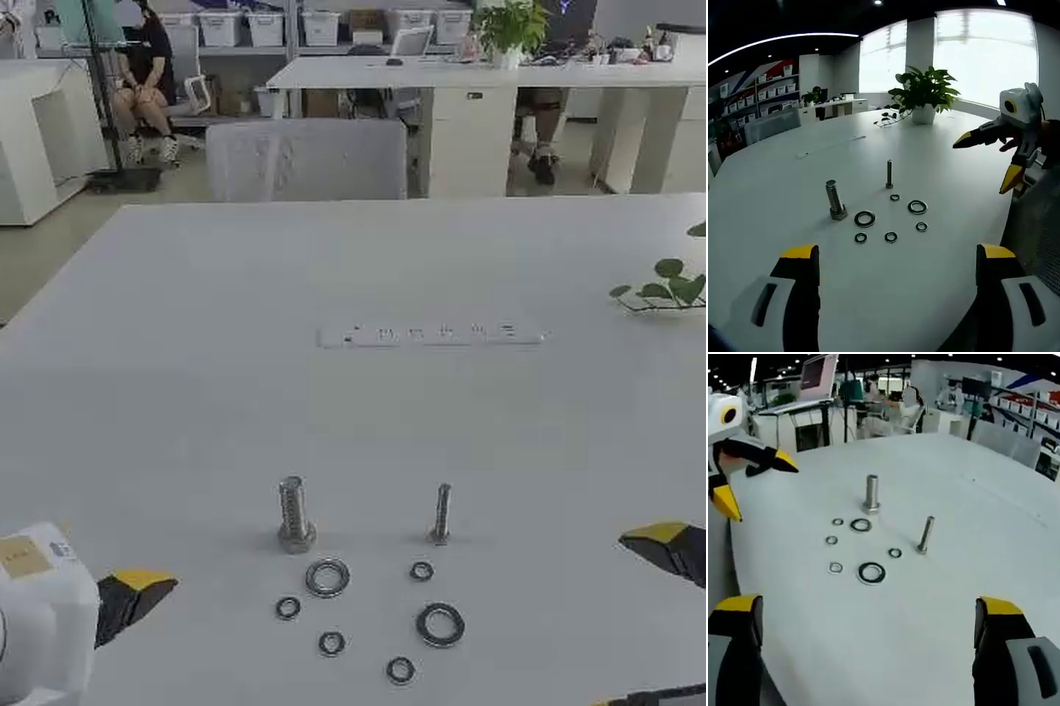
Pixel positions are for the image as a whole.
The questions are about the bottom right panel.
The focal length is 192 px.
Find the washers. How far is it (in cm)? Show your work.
Position in the image: (871, 573)
Edges: (857, 573), (885, 573)
Apparent size = 885 - 857 = 28 px
Real size ≈ 3.5 cm
Depth = focal length * real size / apparent size = 192 * 3.5 / 28 = 24.0 cm
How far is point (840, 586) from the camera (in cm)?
21.9
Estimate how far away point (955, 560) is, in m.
0.249
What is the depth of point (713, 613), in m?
0.070
